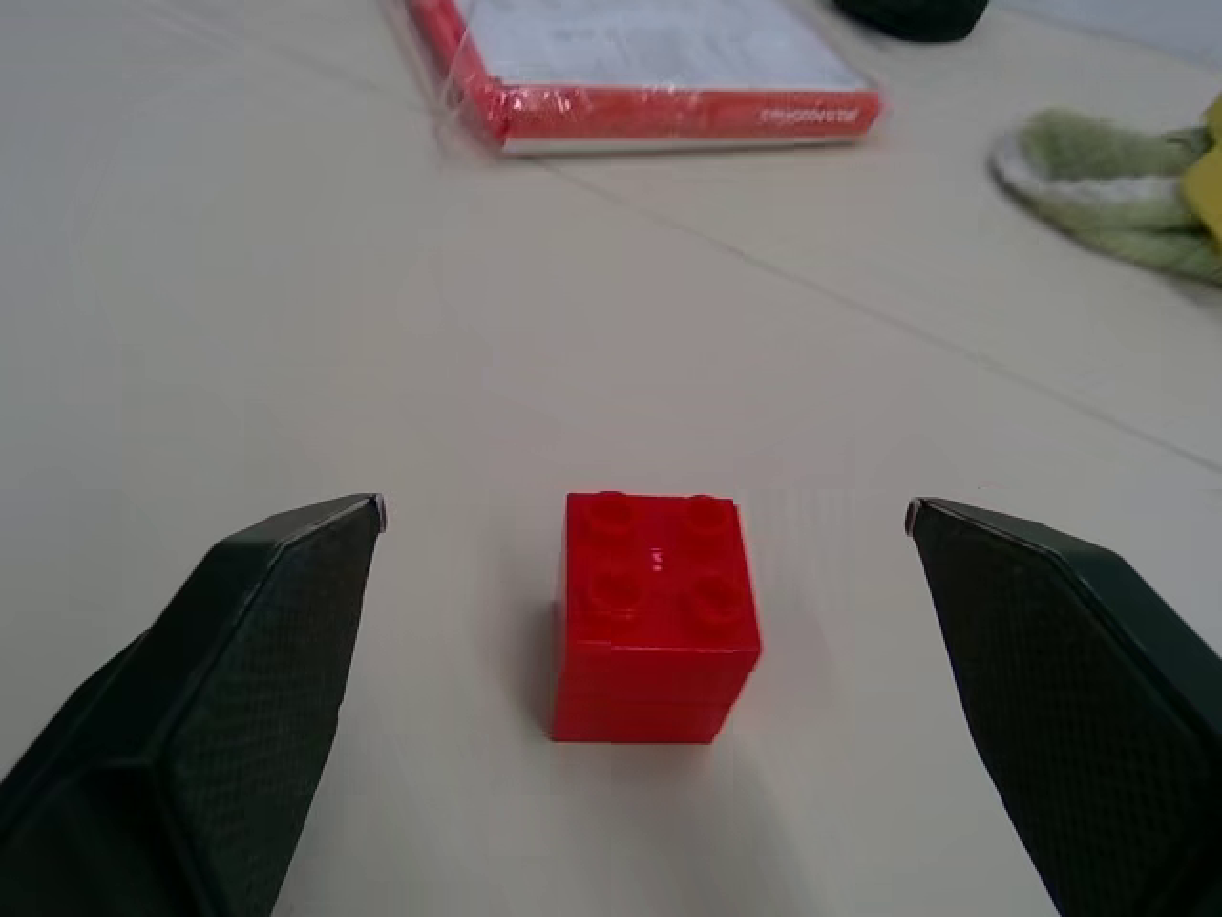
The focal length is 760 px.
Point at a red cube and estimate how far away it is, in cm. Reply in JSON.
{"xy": [653, 612], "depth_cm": 12.5}
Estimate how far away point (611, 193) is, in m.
0.285
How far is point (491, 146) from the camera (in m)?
0.290
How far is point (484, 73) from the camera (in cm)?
27.7
